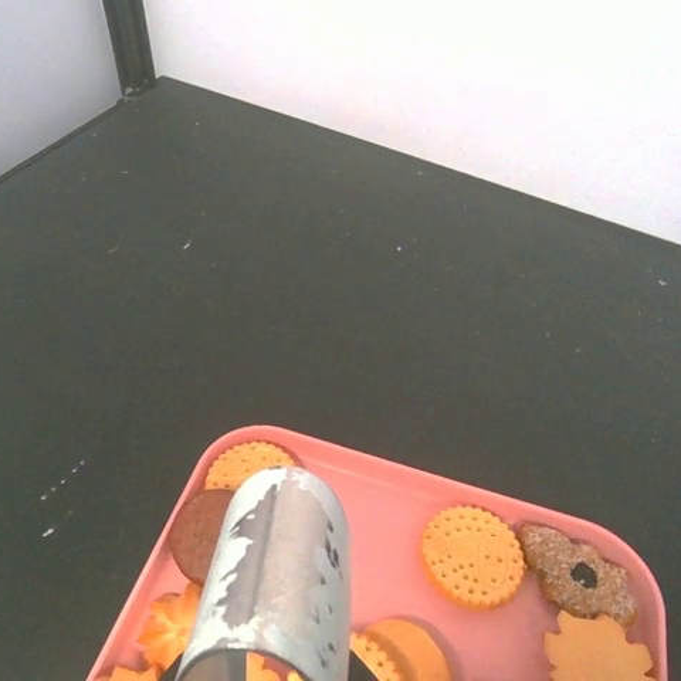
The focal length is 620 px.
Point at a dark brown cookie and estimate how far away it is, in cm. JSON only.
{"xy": [203, 511], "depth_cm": 28.5}
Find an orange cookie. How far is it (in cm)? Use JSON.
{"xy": [474, 566], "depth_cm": 27.7}
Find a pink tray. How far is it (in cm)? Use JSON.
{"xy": [390, 495], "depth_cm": 31.2}
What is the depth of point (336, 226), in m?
0.46
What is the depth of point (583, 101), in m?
0.43
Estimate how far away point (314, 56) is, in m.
0.54
